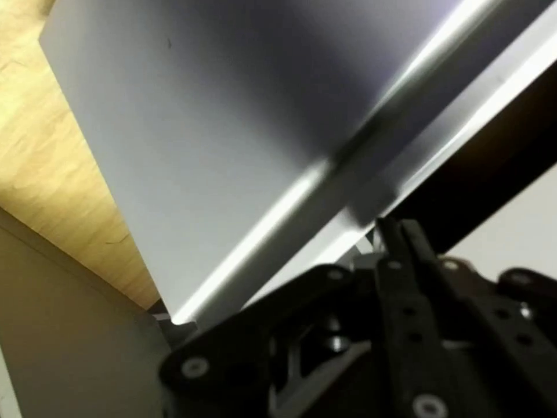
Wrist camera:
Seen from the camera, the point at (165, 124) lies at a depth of 25 centimetres.
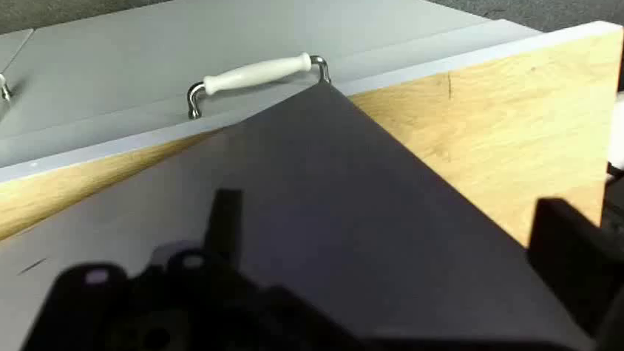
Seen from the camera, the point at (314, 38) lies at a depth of 64 centimetres.
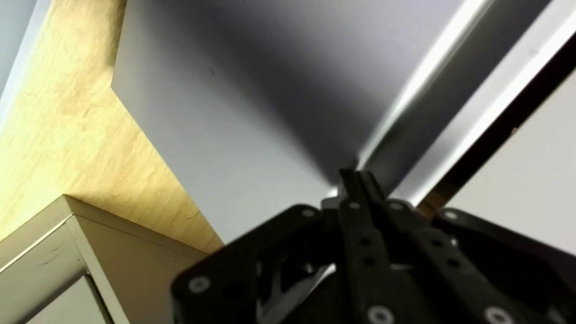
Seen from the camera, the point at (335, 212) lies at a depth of 13 centimetres.
